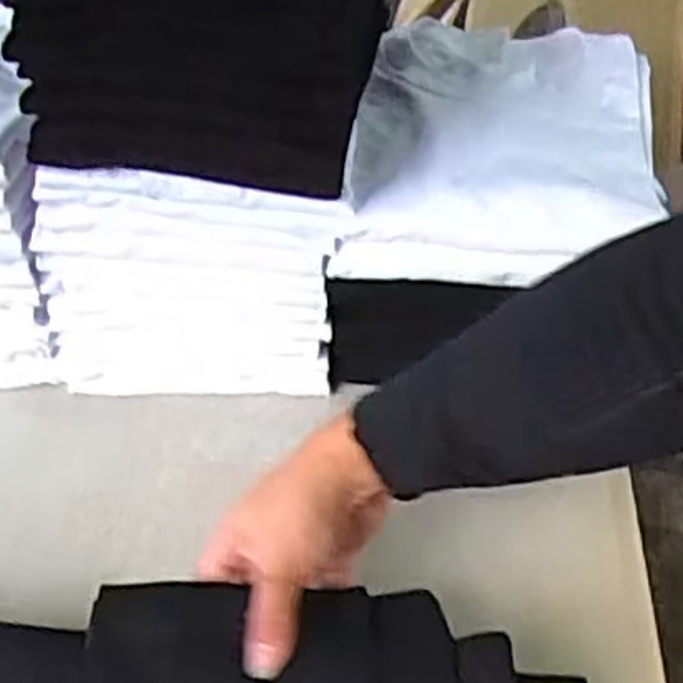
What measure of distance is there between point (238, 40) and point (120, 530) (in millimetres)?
346

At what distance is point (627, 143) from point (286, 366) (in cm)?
30.2

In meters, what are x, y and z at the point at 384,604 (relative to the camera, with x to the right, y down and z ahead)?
(0.024, 0.148, 0.555)

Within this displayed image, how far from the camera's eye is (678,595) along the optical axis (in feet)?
4.81

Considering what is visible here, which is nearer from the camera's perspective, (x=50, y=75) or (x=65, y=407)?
(x=50, y=75)

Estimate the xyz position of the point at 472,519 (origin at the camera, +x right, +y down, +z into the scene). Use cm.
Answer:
(8.3, 11.2, 62.0)

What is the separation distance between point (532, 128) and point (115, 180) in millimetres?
313

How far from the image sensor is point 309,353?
70.5cm

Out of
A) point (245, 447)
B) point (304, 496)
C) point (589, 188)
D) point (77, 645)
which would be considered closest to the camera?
point (304, 496)

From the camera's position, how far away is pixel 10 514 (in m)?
0.69

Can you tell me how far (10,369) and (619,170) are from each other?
0.48 meters

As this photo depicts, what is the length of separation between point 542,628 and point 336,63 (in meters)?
0.36

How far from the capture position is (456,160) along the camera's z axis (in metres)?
0.65

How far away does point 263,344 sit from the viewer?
0.71 meters

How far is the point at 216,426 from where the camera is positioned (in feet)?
2.36

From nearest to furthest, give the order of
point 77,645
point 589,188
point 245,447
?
1. point 77,645
2. point 589,188
3. point 245,447

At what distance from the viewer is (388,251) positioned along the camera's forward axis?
0.63 m

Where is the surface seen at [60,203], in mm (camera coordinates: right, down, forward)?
(-186, -91, 627)

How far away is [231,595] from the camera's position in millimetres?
559

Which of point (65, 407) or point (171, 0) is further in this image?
point (65, 407)

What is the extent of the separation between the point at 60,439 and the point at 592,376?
1.510 feet

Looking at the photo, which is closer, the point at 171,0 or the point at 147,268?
the point at 171,0

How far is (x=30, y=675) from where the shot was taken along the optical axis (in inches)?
21.53
